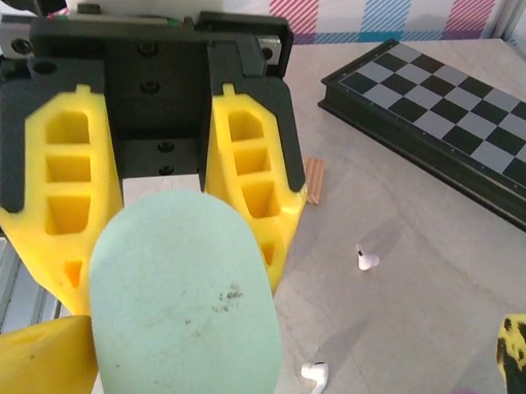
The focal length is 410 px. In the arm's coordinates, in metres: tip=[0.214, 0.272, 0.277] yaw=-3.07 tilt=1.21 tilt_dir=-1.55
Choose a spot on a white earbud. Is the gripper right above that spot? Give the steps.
White earbud: at (316, 371)
Spot straight below the gripper: (298, 339)
Gap right in the image ≈ 0.044 m
Gap up in the image ≈ 0.075 m (as if seen from straight overhead; perspective puts the point's pixel below the landing spot)
Image right, in the arm's axes = (cos(yaw), sin(yaw)) = (cos(-3.07), sin(-3.07)) = (-0.997, -0.072)
Image up, in the arm's axes = (-sin(yaw), cos(yaw)) = (0.072, -0.997)
Move = gap right × image right + gap up × image up = 0.044 × (-0.997, -0.072) + 0.075 × (0.072, -0.997) = (-0.038, -0.078) m
Goal = tip + move = (0.214, 0.272) + (-0.038, -0.078) = (0.176, 0.194) m
Distance to move = √((-0.038)² + (-0.078)²) = 0.087 m
Lined up (within 0.02 m)? 0.087 ≥ 0.02, so no
